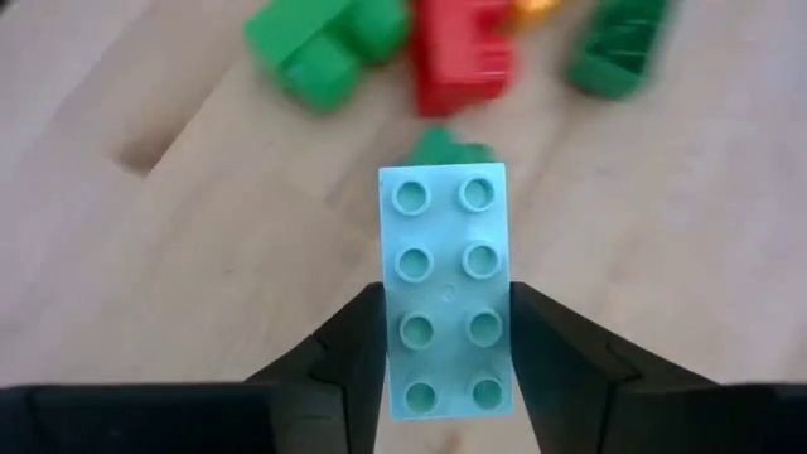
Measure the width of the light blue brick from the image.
30 millimetres
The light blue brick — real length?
62 millimetres
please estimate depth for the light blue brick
101 millimetres
